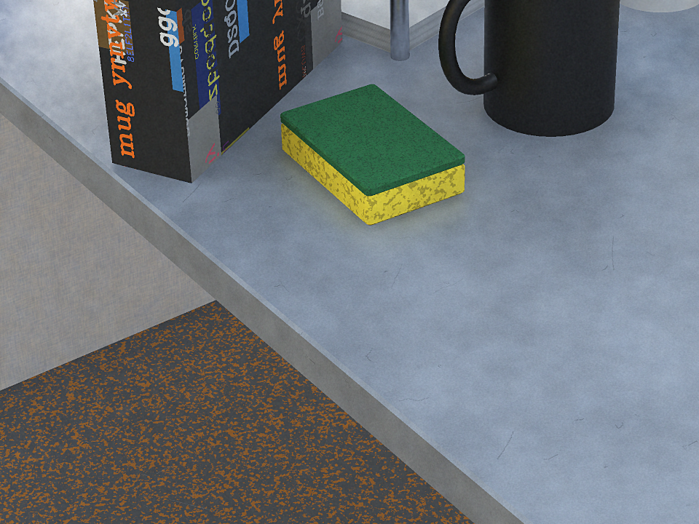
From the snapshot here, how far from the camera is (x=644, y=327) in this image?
3.293 ft

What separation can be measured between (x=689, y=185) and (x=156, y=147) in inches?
12.19

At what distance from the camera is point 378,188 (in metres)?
1.08

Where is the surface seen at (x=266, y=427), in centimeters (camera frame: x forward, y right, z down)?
(210.0, -9.0, 17.9)

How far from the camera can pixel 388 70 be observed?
4.068 ft

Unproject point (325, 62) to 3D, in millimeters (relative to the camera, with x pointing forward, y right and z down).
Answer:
(1251, -16, -129)

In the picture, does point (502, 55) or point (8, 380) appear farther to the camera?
point (8, 380)

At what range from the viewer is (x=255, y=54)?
116.5 centimetres

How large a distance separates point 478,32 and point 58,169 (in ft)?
2.93

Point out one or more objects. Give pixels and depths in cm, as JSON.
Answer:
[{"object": "sponge", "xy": [373, 153], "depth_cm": 110.5}]

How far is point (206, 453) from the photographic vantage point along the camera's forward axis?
2.07 meters

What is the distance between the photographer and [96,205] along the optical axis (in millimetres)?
2129

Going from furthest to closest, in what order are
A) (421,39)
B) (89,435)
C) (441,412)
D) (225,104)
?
(89,435) → (421,39) → (225,104) → (441,412)

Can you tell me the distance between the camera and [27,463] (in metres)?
2.06

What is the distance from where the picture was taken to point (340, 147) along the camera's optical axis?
111.2cm

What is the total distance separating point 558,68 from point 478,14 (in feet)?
0.57

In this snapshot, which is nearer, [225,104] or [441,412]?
[441,412]

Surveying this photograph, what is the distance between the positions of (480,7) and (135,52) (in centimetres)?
30.0
